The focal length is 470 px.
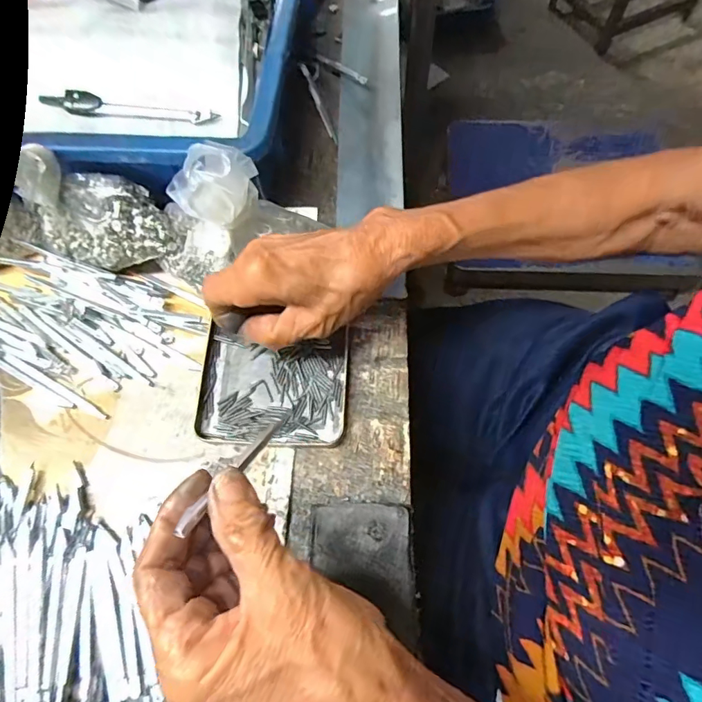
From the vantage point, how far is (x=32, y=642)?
0.260 meters

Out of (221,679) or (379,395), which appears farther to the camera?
(379,395)

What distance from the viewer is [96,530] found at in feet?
0.954

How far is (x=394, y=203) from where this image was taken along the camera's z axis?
14.69 inches

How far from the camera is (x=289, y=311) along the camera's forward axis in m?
0.264

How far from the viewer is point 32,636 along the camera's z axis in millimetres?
262

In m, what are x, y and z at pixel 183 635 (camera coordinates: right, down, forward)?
(-0.057, 0.098, 0.163)

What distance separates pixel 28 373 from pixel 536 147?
1.104 metres

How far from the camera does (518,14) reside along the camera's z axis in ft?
4.658

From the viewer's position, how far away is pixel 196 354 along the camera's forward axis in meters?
0.331

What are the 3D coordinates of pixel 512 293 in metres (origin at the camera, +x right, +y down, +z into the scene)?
(0.158, -0.057, 0.464)

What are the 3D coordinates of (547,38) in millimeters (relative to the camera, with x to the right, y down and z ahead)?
(579, -918, 1389)

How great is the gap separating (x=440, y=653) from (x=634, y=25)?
5.575 ft

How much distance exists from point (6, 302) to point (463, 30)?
1474 mm

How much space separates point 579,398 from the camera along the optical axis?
0.942 feet

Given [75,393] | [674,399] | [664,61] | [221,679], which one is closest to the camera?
[221,679]

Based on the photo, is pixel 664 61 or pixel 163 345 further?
pixel 664 61

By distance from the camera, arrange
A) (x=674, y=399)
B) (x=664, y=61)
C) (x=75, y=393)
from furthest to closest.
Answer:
(x=664, y=61)
(x=75, y=393)
(x=674, y=399)

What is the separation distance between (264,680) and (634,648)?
0.572 feet

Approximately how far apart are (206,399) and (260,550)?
164 millimetres

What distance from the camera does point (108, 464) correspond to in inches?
12.15

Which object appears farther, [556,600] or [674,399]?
[556,600]

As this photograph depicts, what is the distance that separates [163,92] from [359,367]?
226mm
